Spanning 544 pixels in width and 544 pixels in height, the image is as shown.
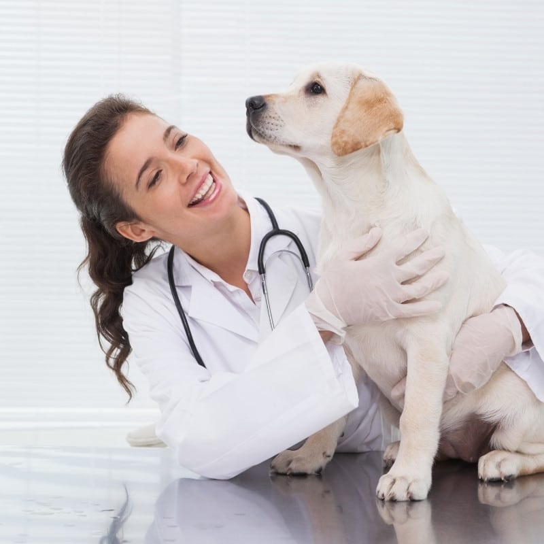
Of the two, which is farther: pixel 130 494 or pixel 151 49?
pixel 151 49

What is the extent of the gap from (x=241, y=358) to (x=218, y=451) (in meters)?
0.31

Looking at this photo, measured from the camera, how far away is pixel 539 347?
4.41 ft

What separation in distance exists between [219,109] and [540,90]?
4.75 feet

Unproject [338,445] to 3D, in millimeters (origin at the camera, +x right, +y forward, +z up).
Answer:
(151, 1634, -390)

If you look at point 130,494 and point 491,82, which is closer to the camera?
point 130,494

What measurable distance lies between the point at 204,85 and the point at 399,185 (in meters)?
2.06

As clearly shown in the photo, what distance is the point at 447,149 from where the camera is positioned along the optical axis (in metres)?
3.25

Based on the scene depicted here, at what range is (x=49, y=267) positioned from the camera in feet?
10.3

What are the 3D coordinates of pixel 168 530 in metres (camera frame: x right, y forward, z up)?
(-0.15, 1.05, -0.37)

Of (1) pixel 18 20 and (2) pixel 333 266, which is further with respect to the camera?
(1) pixel 18 20

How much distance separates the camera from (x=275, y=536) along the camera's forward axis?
1.01m

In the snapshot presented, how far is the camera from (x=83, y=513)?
115cm

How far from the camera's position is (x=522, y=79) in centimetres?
327

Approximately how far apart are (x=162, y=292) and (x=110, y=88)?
73.1 inches

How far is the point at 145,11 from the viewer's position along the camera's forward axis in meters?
3.17

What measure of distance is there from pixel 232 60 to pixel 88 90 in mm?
639

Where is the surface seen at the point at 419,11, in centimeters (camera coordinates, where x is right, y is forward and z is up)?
(66, 325, 117)

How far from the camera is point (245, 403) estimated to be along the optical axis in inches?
49.2

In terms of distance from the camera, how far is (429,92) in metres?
3.25

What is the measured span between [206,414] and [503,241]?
7.66 feet
